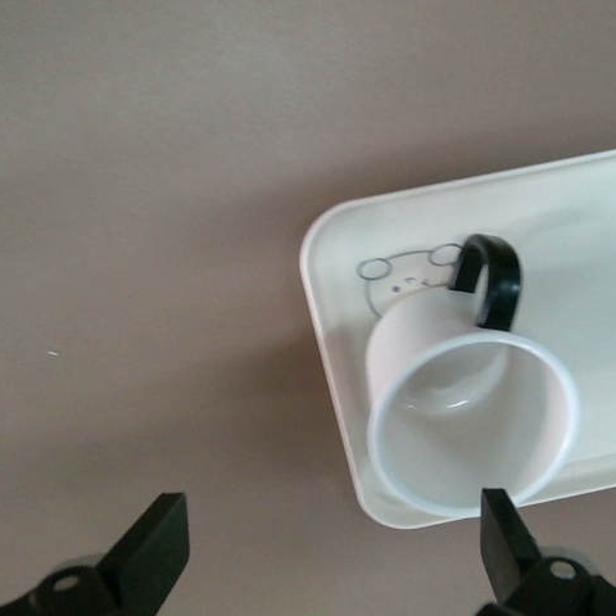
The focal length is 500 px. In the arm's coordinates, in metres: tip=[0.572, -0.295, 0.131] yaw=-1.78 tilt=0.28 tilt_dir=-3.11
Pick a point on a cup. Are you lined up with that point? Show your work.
Cup: pixel (474, 404)
Spot straight below the gripper: (334, 340)
Offset right in the picture ≈ 0.086 m
Offset up in the picture ≈ -0.049 m
Picture right, in the arm's axes = (cos(yaw), sin(yaw)) = (cos(-1.78), sin(-1.78)) = (-0.208, -0.978)
Picture up, in the arm's axes = (-sin(yaw), cos(yaw)) = (0.978, -0.208)
Move = offset right · picture right + offset up · picture up = 0.086 · (-0.208, -0.978) + (-0.049) · (0.978, -0.208) = (-0.066, -0.074) m
New position = tip + move = (0.572, -0.295) + (-0.066, -0.074) = (0.506, -0.369) m
Distance to move = √((-0.066)² + (-0.074)²) = 0.099 m
Lined up (within 0.02 m)? 0.099 ≥ 0.02, so no
